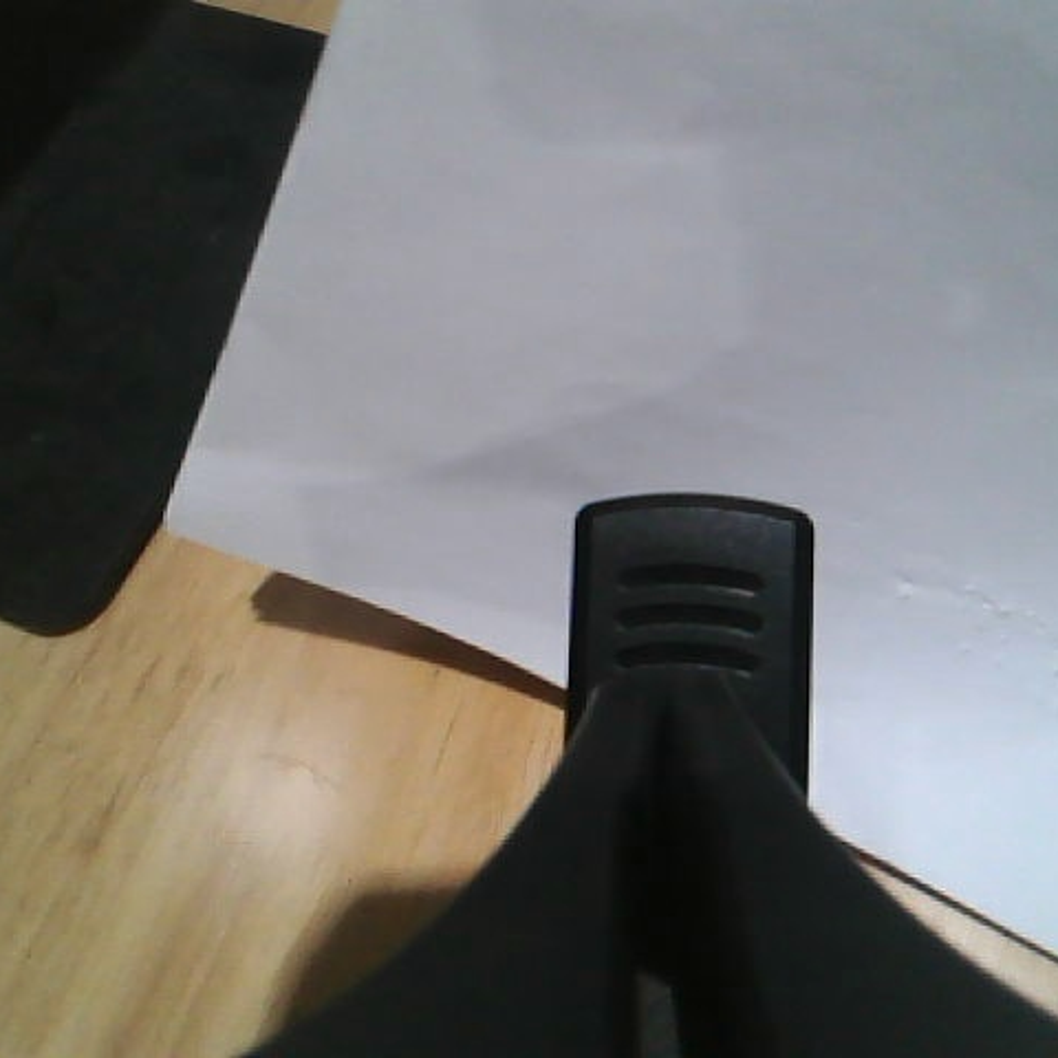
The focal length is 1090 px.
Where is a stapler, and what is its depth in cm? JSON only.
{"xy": [695, 602], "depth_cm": 13.0}
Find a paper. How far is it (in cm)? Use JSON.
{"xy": [860, 329], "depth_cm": 25.6}
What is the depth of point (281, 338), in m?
0.241
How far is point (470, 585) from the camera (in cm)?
23.3
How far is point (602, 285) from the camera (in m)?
0.250
